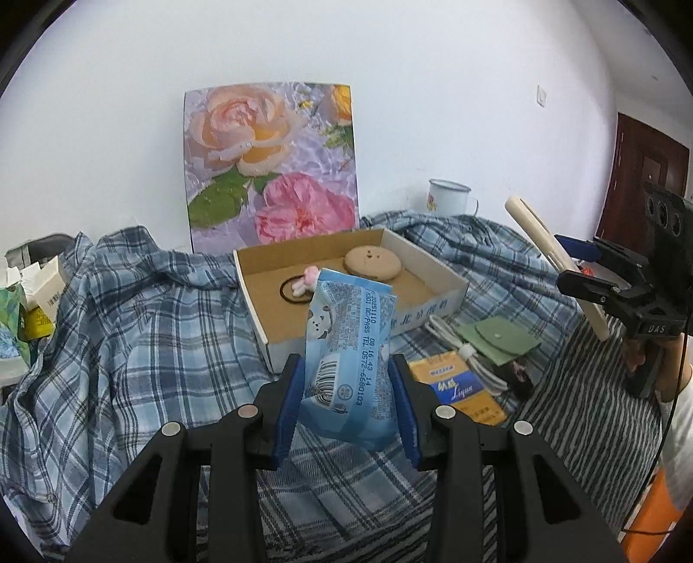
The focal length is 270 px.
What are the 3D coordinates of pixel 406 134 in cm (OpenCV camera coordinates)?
(14.3, -38.1, 55.1)

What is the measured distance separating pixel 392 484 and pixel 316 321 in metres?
0.132

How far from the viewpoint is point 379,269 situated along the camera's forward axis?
358 mm

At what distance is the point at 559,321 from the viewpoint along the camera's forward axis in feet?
0.956

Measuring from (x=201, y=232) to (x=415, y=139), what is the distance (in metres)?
0.530

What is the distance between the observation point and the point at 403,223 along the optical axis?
0.439 m

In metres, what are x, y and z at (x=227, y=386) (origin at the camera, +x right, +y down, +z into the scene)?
(-0.105, 0.083, 0.209)

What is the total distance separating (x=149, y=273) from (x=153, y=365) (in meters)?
0.158

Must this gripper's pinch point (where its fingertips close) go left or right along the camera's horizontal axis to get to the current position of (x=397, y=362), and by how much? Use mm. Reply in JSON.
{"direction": "right", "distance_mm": 21}

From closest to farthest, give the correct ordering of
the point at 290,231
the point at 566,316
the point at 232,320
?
1. the point at 232,320
2. the point at 566,316
3. the point at 290,231

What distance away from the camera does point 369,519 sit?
0.121 metres

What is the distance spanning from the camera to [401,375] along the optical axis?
98 mm

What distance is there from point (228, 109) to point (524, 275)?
1.905ft

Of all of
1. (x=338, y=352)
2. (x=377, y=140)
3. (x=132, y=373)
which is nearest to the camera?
(x=338, y=352)

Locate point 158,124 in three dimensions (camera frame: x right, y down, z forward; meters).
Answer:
(-0.326, -0.291, 0.303)

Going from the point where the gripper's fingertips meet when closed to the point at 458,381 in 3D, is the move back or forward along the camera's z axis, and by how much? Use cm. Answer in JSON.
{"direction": "forward", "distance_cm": 7.3}

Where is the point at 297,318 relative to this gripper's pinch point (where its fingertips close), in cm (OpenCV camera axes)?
(-5.3, -0.6, 15.5)

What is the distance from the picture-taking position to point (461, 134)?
0.618 meters

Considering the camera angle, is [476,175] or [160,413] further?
[476,175]

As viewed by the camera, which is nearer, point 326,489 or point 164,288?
point 326,489

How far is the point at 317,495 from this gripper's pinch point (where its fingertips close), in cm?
9.6

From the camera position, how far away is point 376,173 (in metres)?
0.575

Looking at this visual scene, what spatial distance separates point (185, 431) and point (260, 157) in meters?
0.417

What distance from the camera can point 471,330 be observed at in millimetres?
260

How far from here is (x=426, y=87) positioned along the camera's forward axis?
0.497 metres

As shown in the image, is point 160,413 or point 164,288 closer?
point 160,413

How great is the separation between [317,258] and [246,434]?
13.14 inches
